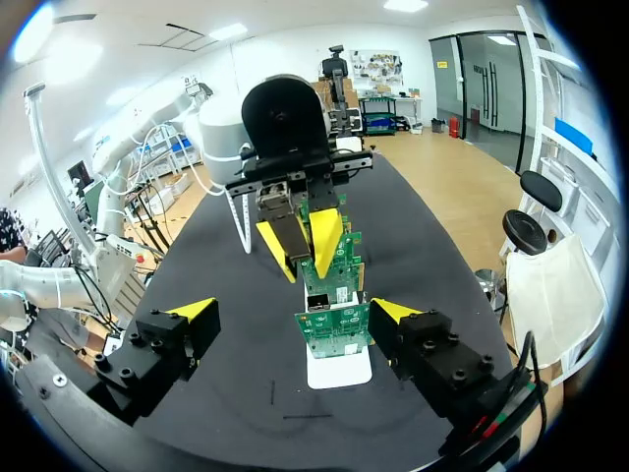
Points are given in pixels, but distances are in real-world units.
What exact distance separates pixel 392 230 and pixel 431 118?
15.671 feet

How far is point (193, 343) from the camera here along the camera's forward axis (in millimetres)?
69

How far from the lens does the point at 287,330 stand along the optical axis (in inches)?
10.83

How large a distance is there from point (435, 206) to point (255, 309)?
72.27 inches

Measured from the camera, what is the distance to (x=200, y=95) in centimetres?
298.0

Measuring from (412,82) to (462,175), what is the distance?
8.564ft

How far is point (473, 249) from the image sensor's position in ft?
3.755

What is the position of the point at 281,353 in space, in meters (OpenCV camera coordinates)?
(-0.027, 0.170, 0.247)

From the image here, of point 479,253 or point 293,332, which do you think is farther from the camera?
point 479,253

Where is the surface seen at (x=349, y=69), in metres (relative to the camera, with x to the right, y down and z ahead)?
(0.888, -2.967, 2.928)

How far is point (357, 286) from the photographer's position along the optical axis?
0.810 feet

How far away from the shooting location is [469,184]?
5.748 feet

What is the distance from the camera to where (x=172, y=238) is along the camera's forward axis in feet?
6.609

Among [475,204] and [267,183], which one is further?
[475,204]

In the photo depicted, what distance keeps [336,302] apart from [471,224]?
174.8 cm

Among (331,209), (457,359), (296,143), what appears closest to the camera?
(457,359)

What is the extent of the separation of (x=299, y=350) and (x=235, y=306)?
137mm

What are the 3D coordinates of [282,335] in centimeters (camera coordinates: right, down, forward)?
(-2.7, 15.3, 26.9)

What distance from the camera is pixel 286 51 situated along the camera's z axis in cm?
263.2

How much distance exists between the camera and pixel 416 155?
248.4cm

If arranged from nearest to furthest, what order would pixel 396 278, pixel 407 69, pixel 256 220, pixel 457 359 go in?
1. pixel 457 359
2. pixel 396 278
3. pixel 256 220
4. pixel 407 69

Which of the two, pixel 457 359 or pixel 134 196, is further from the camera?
pixel 134 196

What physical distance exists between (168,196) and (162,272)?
9.811 ft
